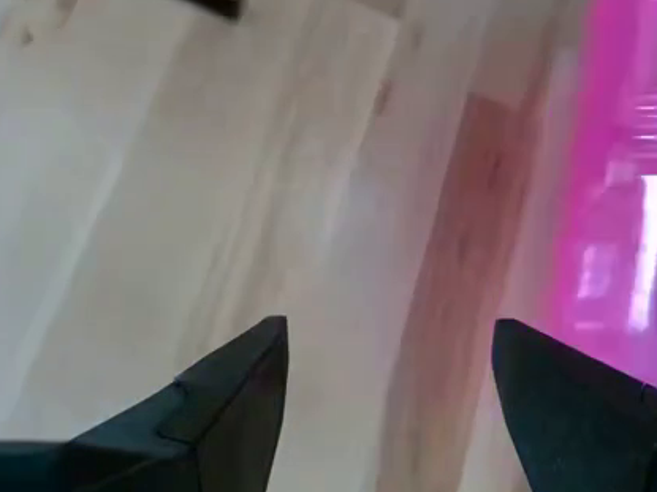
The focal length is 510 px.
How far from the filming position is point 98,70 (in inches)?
8.78

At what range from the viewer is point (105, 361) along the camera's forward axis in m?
0.201

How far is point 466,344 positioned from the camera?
0.774ft

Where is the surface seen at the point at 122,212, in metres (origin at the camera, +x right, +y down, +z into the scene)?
(-0.084, -0.013, 0.213)

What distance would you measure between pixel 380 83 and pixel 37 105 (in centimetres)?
15.1

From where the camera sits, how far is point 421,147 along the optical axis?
251 mm

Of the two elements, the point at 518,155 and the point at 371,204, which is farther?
the point at 518,155

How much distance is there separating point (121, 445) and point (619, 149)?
22.6 centimetres

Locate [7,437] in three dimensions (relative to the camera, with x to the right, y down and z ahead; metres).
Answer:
(-0.116, 0.069, 0.188)

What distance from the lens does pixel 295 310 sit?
221 mm

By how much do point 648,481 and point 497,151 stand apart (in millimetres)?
222

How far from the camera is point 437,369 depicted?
23.0 centimetres

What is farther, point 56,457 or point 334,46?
point 334,46

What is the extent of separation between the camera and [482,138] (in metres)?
0.260

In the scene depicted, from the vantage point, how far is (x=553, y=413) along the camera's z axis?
7.9 cm

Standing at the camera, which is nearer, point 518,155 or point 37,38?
point 37,38

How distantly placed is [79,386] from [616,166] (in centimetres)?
23.7

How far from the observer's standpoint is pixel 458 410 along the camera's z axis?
22.9cm

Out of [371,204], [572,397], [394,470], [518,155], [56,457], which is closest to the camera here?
[56,457]

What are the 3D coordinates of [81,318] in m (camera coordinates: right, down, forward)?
(-0.095, 0.028, 0.202)

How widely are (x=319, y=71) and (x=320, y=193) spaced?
0.061m

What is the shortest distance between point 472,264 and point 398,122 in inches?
3.08

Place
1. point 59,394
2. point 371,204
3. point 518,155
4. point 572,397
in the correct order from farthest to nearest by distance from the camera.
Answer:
point 518,155
point 371,204
point 59,394
point 572,397
